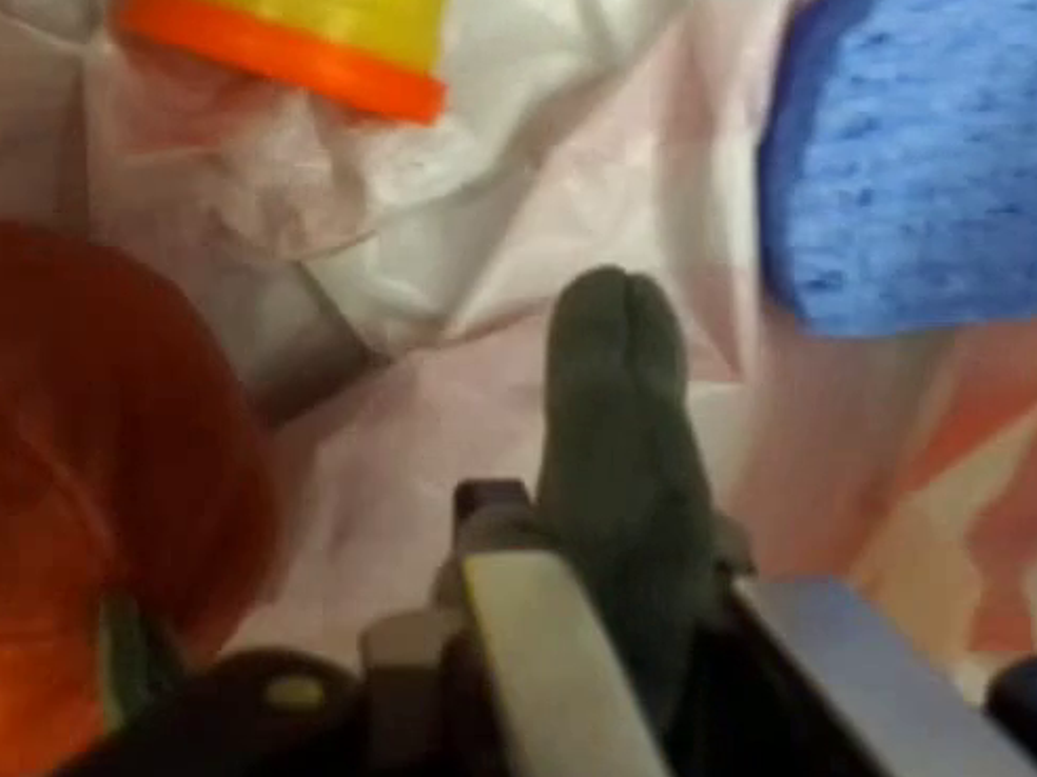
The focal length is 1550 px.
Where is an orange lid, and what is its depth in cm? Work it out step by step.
Position in the image: (180, 20)
Endpoints: (123, 0), (440, 107)
Span in the image = √((440 - 123)² + (107 - 0)²) = 335 px
Real span ≈ 5.0 cm
Depth = focal length × real span / span in the image = 1550 × 5.0 / 335 = 23.1 cm
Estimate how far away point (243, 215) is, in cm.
26.3
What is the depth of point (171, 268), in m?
0.27
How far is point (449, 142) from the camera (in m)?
0.26
